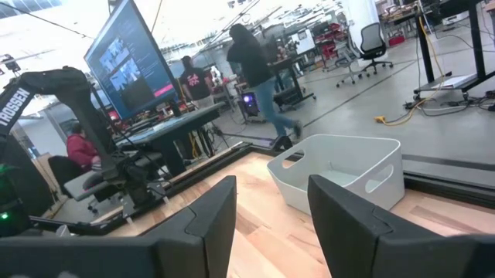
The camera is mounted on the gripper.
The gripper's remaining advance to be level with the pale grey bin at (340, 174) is 33.7 centimeters.
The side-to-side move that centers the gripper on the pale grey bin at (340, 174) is 16.7 centimeters to the right.
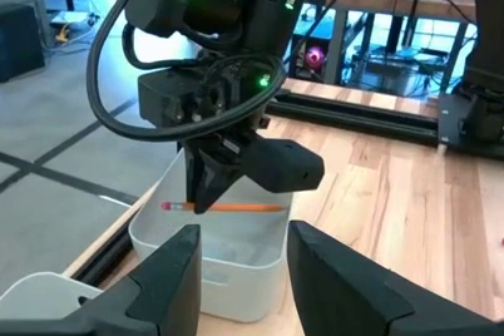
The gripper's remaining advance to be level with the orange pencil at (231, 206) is 25.9 centimeters.
